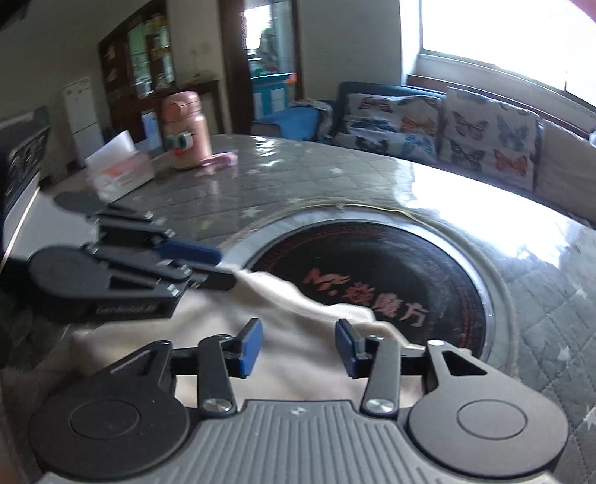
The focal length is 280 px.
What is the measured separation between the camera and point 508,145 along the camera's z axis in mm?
1111

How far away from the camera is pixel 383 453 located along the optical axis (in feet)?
0.13

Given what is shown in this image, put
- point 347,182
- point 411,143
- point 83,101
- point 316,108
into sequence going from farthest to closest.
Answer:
1. point 83,101
2. point 316,108
3. point 411,143
4. point 347,182

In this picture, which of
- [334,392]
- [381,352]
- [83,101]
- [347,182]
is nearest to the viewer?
[381,352]

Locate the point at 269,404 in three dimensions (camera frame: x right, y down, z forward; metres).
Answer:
(-0.006, 0.033, 0.057)

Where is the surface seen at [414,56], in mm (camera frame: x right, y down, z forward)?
(933, -1613, 1643)

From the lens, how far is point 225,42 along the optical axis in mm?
1903

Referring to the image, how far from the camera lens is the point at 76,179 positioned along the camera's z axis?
282.9 centimetres

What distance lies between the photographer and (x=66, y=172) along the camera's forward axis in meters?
3.07

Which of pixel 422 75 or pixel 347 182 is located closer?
pixel 347 182

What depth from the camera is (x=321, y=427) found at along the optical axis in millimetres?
49

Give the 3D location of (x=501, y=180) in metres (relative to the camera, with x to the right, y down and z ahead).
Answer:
(1.124, -0.424, 1.184)

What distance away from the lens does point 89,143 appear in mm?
3065

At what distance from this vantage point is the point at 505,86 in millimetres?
1424

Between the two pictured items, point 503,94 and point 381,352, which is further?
point 503,94

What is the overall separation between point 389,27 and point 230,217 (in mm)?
1864

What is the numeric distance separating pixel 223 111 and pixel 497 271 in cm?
276.3

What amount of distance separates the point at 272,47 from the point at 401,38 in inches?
102.96

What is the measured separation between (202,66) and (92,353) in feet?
9.66

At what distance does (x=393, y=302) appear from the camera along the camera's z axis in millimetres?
226

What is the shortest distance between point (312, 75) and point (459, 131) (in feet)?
3.81

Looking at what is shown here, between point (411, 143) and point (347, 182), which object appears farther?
point (411, 143)

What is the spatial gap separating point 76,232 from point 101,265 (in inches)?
1.58
